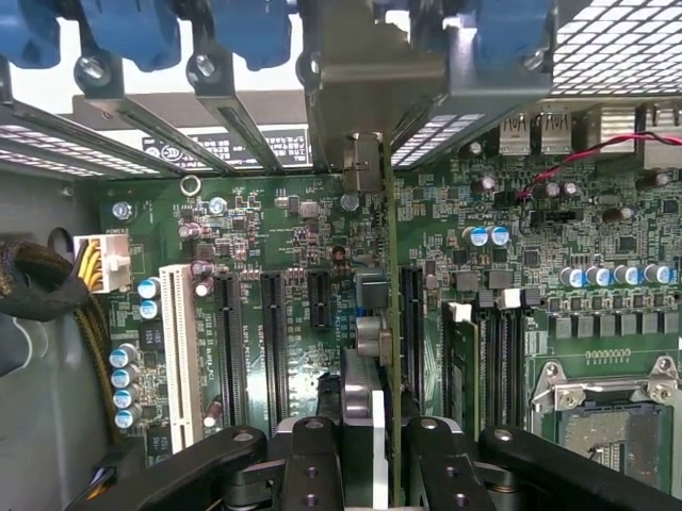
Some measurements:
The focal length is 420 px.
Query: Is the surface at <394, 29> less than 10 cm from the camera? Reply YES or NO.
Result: YES
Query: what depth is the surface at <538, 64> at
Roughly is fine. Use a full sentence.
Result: The camera sees the surface at <538, 64> at a depth of 8 cm.
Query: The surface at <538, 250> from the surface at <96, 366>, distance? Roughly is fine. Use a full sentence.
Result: The distance from the surface at <538, 250> to the surface at <96, 366> is 21 cm.
